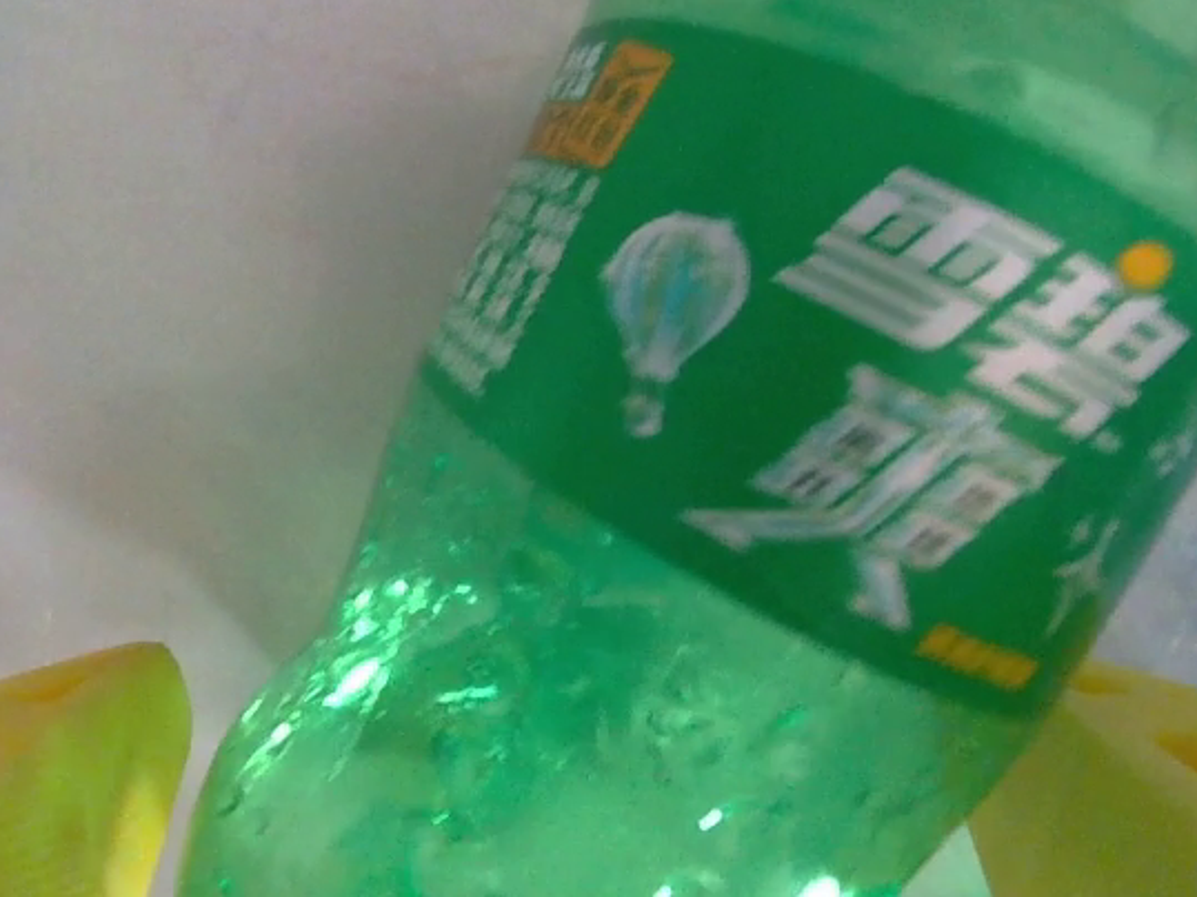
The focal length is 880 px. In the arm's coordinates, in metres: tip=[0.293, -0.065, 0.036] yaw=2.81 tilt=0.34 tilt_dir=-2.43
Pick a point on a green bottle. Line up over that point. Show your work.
Green bottle: pixel (725, 500)
Where the gripper would land: (534, 608)
Error right in the image ≈ 0.003 m
Error up in the image ≈ 0.033 m
Image right, in the arm's axes = (cos(yaw), sin(yaw)) = (cos(2.81), sin(2.81)) = (-0.946, 0.326)
Image up, in the arm's axes = (-sin(yaw), cos(yaw)) = (-0.326, -0.946)
Move = error right * image right + error up * image up = 0.003 * (-0.946, 0.326) + 0.033 * (-0.326, -0.946) = (-0.014, -0.030) m
Goal = tip + move = (0.293, -0.065) + (-0.014, -0.030) = (0.279, -0.095) m
Length of the move = sqrt((-0.014)^2 + (-0.030)^2) = 0.033 m
Lined up before the move (within 0.02 m)? 0.033 >= 0.02, so no
